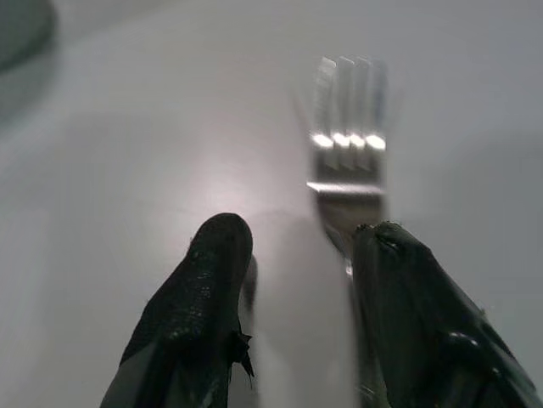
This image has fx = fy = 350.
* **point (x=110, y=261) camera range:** 0.116 metres
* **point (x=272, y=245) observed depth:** 0.116 metres
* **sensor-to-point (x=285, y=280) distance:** 0.110 metres
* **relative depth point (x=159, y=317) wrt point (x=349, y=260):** -0.049 metres
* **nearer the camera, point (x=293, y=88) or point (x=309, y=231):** Point (x=309, y=231)
